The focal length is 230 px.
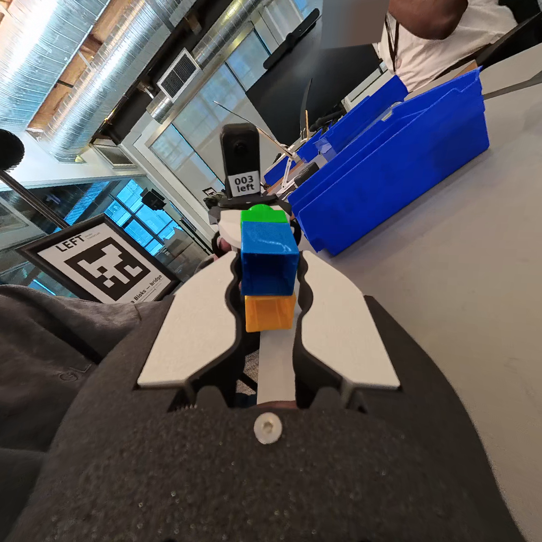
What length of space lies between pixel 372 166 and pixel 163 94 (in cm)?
482.2

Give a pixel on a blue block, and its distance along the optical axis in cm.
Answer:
(268, 258), 13.1 cm

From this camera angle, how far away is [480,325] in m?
0.168

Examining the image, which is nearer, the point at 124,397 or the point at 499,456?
the point at 124,397

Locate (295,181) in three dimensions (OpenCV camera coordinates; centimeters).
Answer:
(9.0, -33.2, 83.9)

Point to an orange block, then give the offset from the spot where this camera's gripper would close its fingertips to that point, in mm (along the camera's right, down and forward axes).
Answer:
[269, 313], offset (0, 37, 5)

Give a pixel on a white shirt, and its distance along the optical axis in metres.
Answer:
(434, 56), 0.974 metres

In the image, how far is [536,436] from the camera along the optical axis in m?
0.115

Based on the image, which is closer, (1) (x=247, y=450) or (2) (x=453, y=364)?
(1) (x=247, y=450)

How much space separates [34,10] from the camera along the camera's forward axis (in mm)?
1779

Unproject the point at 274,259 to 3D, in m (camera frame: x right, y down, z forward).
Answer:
(0.002, -0.007, 0.134)

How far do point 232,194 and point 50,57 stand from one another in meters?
3.169

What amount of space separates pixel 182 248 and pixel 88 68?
2.875 m

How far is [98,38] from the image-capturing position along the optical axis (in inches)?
109.68

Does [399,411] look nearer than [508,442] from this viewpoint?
Yes

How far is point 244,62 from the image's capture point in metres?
4.190

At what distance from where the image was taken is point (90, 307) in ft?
1.261

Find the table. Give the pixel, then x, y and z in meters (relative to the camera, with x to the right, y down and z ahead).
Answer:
(439, 293), at (0.156, 0.021, 0.209)

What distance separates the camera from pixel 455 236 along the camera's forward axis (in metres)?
0.249

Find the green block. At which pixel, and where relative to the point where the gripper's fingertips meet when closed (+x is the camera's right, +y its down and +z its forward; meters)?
(262,215), offset (-0.005, -0.029, 0.014)

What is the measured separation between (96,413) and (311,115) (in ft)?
13.861

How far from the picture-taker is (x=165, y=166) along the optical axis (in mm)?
4893
